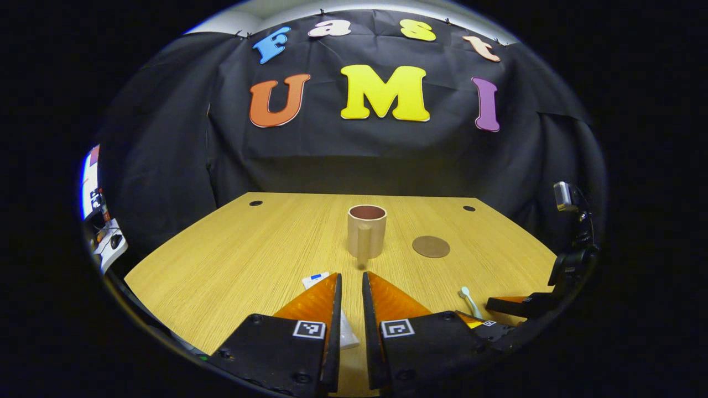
I need the width of the beige cup near (367, 214). Report lengths in millimeters. Just the number.
63
